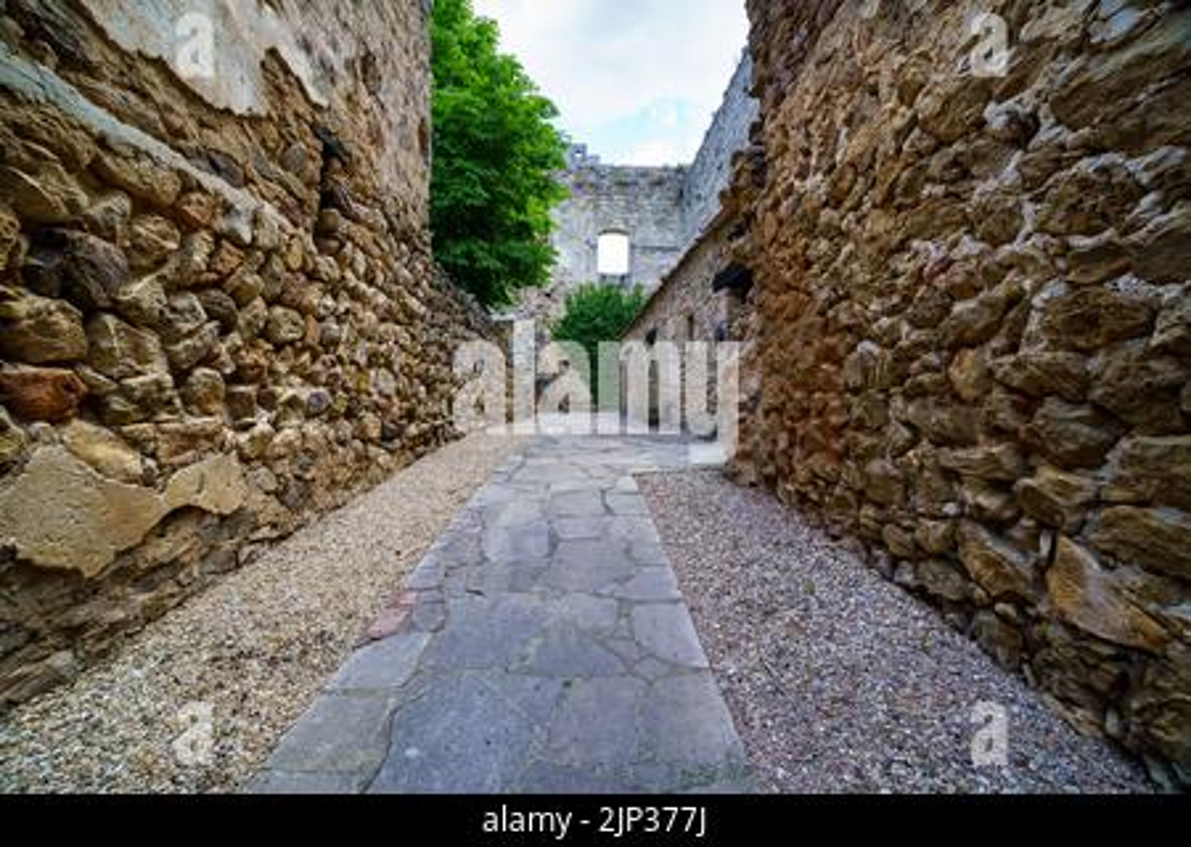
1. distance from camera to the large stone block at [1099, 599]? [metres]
1.57
